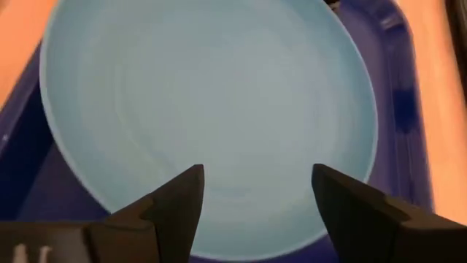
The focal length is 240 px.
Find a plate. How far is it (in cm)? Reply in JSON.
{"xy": [221, 84], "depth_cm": 20.6}
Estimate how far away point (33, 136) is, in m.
0.138
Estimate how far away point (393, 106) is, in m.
0.281
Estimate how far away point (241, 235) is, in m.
0.165
